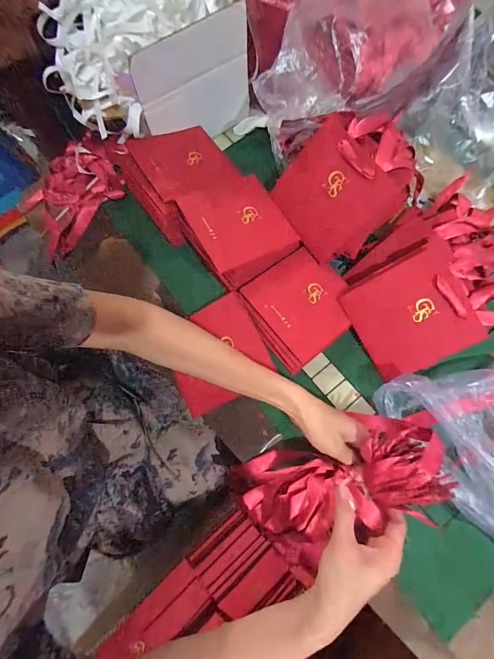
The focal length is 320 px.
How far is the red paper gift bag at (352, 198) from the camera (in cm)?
47.3
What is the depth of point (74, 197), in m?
0.55
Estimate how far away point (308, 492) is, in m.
0.35
